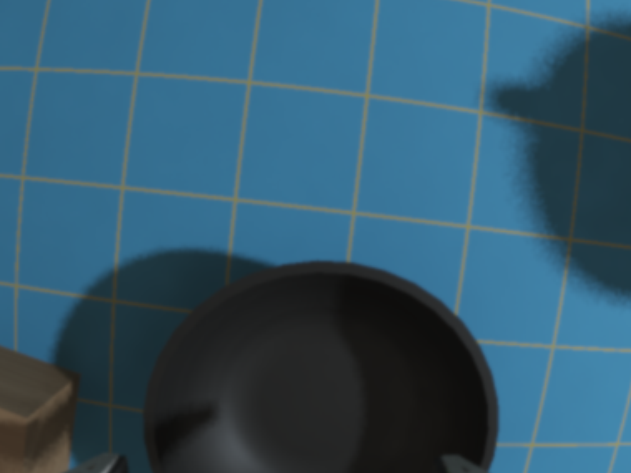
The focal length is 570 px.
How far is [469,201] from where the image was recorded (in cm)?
17.0

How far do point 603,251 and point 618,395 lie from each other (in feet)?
0.172

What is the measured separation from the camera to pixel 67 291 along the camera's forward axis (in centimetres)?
17.0

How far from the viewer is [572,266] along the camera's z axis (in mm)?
172

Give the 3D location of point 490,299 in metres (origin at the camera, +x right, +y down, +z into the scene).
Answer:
(0.055, 0.020, 0.172)

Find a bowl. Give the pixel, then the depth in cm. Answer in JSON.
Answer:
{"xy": [317, 419], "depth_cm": 17.0}

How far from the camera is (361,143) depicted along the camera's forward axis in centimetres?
16.8

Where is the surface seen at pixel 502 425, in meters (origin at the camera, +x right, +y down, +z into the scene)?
(0.062, 0.063, 0.176)

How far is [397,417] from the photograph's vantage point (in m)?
0.171

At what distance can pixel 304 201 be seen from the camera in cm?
16.9

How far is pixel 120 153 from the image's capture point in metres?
0.167

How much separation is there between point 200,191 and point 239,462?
0.277 ft

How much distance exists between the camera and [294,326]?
0.548 ft
